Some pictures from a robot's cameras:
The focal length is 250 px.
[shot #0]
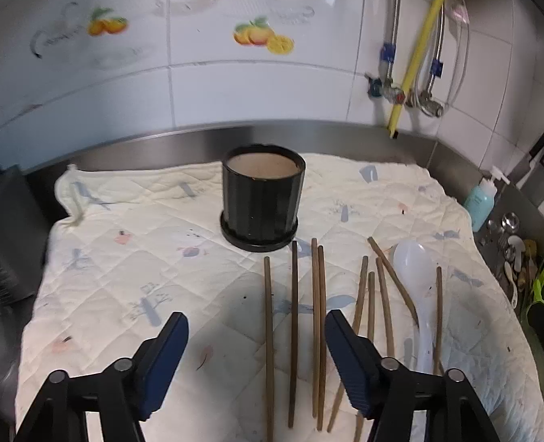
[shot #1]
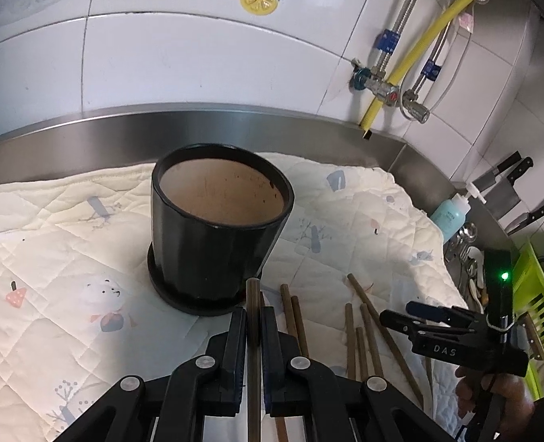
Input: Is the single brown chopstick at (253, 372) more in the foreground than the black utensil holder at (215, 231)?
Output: yes
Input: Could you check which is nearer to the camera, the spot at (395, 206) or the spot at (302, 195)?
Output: the spot at (302, 195)
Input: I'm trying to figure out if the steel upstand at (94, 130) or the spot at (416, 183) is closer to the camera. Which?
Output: the steel upstand at (94, 130)
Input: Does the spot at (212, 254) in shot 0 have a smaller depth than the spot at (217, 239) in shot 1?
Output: no
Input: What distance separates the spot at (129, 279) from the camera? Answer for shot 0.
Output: 27 cm
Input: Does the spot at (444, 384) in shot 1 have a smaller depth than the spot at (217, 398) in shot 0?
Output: no
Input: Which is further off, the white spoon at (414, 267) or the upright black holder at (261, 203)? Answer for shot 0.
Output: the white spoon
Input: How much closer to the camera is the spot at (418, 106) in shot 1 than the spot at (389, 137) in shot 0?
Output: 12 cm
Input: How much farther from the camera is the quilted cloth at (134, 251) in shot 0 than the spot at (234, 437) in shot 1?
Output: 17 cm
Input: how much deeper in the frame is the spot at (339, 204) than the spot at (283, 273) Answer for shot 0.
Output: 12 cm
